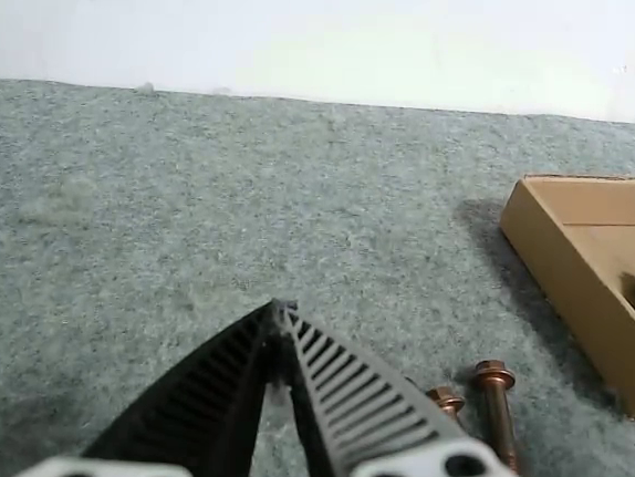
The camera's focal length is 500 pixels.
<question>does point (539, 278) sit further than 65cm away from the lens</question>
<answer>No.</answer>
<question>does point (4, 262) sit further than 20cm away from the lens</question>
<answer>Yes.</answer>
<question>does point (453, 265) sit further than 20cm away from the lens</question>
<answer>Yes.</answer>
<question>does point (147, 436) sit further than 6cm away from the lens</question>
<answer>Yes.</answer>
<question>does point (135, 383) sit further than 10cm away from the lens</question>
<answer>Yes.</answer>
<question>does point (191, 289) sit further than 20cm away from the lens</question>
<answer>Yes.</answer>
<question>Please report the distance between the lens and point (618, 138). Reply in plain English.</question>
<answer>Looks like 50.9cm.</answer>
